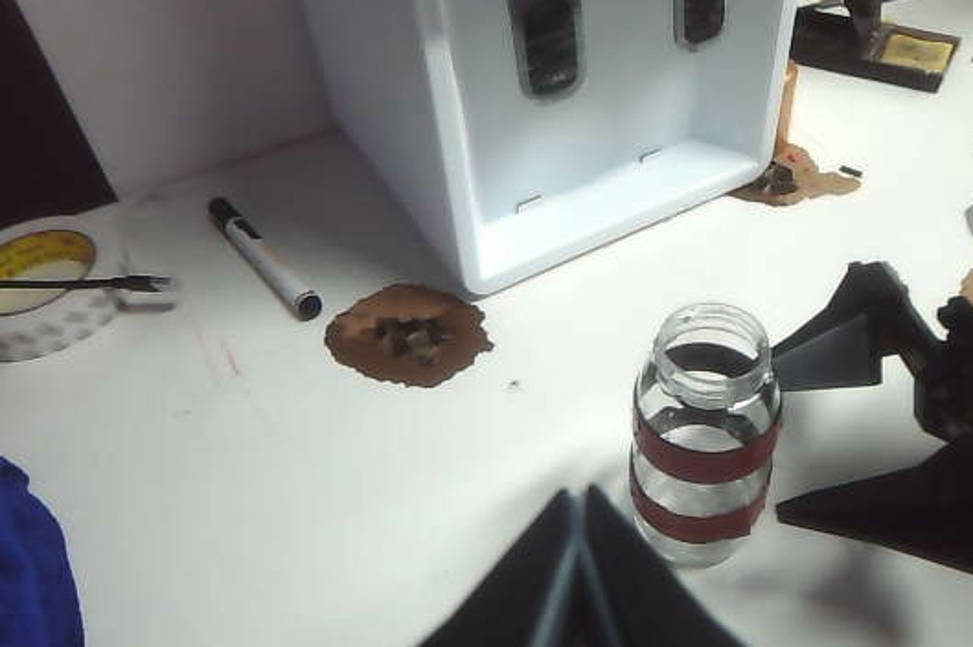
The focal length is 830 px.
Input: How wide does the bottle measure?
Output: roughly 58mm
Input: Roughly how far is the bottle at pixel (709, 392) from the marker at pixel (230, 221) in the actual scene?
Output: roughly 423mm
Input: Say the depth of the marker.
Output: roughly 605mm
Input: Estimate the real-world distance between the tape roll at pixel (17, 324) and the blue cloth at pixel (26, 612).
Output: roughly 219mm
